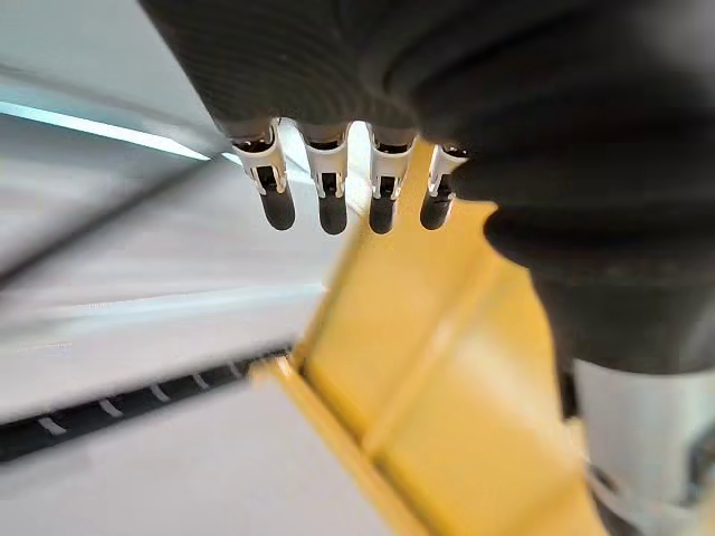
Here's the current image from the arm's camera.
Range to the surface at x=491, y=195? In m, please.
Approximately 0.064m.
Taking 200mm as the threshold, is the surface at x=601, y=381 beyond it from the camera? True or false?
False.
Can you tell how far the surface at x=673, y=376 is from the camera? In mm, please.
Close to 60mm.
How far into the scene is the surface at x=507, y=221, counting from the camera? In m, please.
Estimated at 0.066m.
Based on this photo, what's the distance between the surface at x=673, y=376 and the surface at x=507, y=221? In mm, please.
Straight line: 40mm.
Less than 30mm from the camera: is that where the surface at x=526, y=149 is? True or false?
False.
